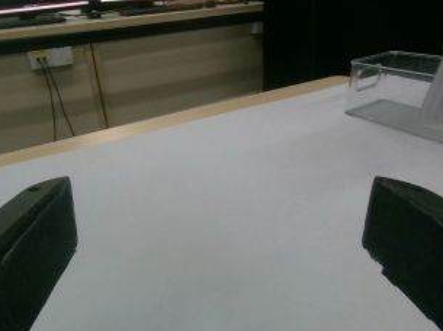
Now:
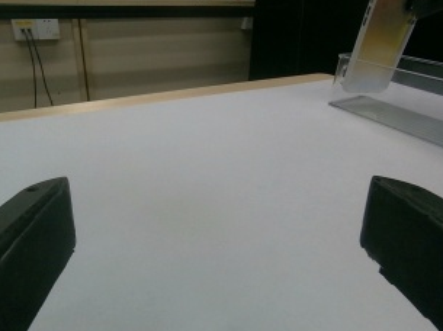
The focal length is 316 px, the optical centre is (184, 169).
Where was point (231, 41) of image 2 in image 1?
[243, 47]
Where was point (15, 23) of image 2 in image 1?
[31, 54]
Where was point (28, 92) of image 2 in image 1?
[47, 117]
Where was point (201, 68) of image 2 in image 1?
[214, 78]
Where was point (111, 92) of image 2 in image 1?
[126, 109]
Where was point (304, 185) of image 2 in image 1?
[322, 210]
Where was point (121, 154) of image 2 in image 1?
[129, 189]
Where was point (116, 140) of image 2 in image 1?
[125, 173]
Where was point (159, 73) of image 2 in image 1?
[172, 86]
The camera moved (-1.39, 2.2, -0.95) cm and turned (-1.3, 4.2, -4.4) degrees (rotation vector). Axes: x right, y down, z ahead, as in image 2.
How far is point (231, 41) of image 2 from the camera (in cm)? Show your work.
Same point in image 1: (243, 47)
Lens distortion: small
Corrected for the turn = (243, 47) rotated by (1.3, -4.2, 4.4) degrees = (229, 44)
Shift in y = 44 − 41 = 3 px, too small to triangulate
Depth by eye ≈ 175.5 cm
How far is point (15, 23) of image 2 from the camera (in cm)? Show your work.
Same point in image 1: (31, 54)
Lens distortion: small
Corrected for the turn = (31, 54) rotated by (1.3, -4.2, 4.4) degrees = (10, 28)
Shift in x = 10 − 15 = -5 px, too small to triangulate
Depth by eye ≈ 118.0 cm
